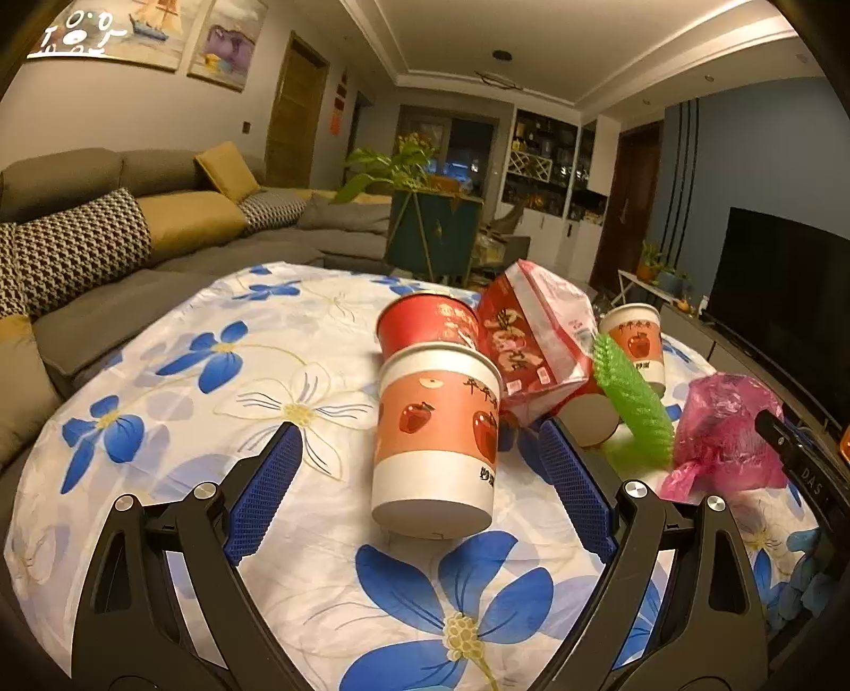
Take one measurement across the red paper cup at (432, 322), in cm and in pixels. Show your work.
Physical size ≈ 7.6 cm
Edge pixels: (376, 328), (476, 318)
Size in pixels = √((476 − 376)² + (328 − 318)²) = 100 px
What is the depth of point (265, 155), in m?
2.058
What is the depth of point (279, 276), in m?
0.442
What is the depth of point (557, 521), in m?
0.150
